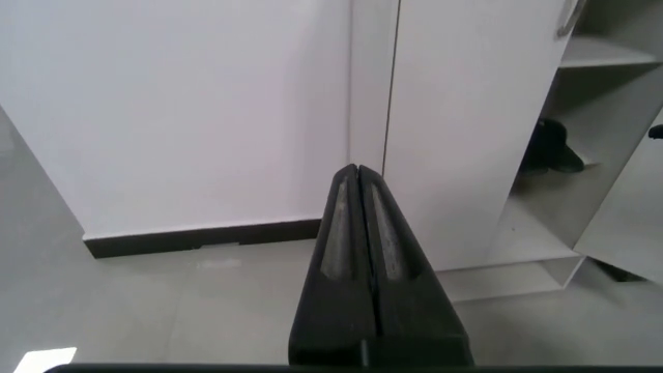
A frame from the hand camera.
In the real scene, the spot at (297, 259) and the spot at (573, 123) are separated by 57.3 cm, point to point.
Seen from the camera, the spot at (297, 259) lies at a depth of 70.3 cm.
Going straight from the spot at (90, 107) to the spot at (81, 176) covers 13.8 cm.
